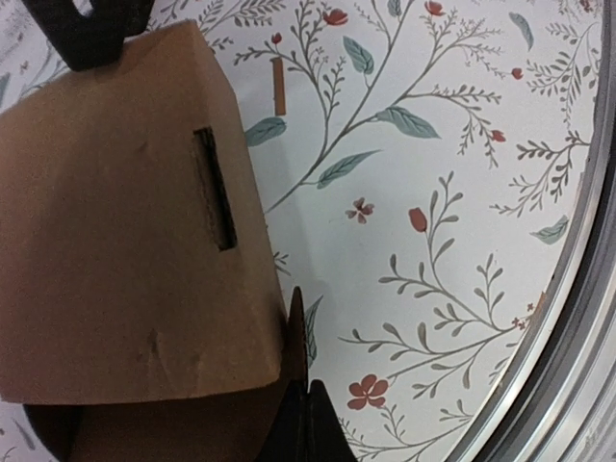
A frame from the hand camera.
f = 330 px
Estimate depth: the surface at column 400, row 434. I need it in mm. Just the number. 130
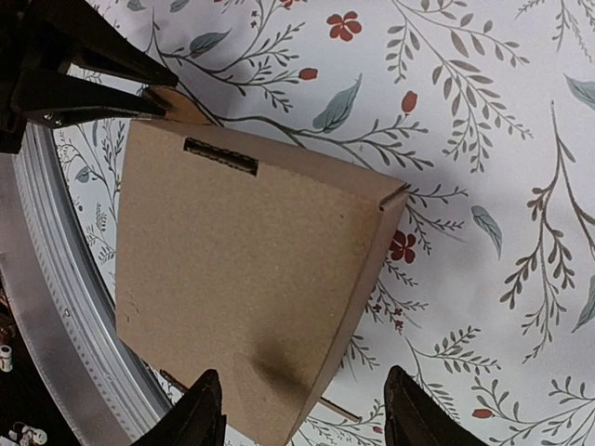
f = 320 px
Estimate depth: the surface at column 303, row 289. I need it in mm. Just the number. 89
